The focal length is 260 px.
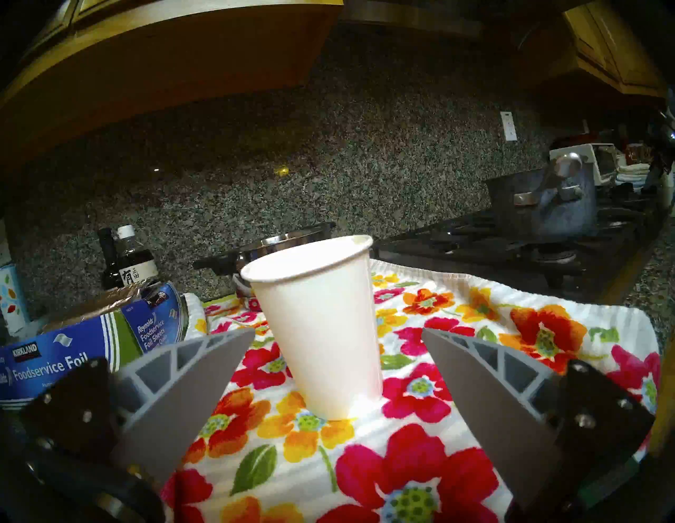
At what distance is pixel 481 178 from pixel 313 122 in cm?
59.7

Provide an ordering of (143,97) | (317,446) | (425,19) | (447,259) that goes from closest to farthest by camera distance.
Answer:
(317,446) → (447,259) → (143,97) → (425,19)

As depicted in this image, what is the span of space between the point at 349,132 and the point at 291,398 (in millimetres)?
651

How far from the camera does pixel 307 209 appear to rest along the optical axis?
64.2 cm

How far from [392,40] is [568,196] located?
71.3cm

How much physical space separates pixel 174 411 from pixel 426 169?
2.690ft

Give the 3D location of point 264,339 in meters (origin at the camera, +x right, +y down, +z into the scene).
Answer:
(-0.086, 0.092, 0.301)

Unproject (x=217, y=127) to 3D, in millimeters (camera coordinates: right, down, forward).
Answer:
(-275, -312, 549)

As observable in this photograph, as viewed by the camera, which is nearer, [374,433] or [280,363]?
[374,433]

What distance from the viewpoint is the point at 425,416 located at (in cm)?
14.6

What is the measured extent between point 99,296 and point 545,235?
0.629m

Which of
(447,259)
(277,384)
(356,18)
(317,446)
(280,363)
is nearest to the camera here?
(317,446)

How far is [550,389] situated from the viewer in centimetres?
5.5

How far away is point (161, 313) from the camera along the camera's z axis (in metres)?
0.286

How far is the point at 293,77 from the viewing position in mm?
563

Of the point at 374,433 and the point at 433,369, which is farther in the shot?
the point at 433,369

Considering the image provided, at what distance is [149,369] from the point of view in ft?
0.230

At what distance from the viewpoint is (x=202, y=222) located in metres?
0.563

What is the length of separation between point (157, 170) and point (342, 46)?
0.571 m

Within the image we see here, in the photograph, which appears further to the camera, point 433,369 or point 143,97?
point 143,97

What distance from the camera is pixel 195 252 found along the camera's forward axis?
56.4 centimetres

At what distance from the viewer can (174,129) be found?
51.8 cm

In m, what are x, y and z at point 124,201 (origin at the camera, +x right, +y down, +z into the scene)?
(-0.470, -0.136, 0.499)
